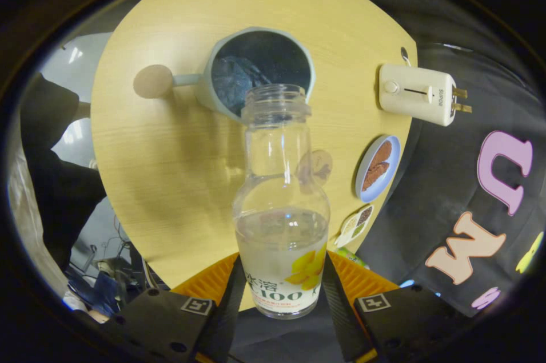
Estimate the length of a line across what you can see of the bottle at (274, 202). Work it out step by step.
Actual span ≈ 5.5 cm
Edge pixels: (232, 210), (324, 193)
Span in the image = √((324 - 232)² + (210 - 193)²) = 94 px
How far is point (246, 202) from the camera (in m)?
0.101
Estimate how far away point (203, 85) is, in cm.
9.8
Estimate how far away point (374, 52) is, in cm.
27.1
